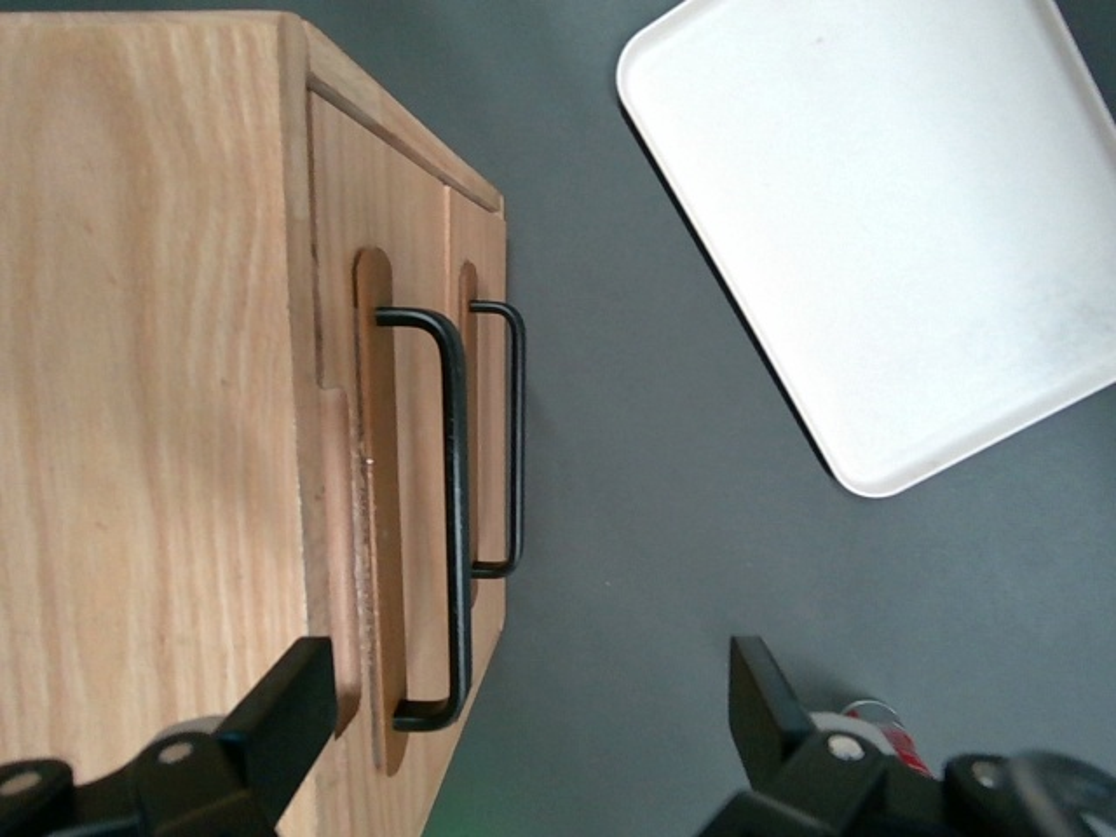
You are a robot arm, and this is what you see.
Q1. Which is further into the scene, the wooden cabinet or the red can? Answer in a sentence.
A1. My answer is the red can.

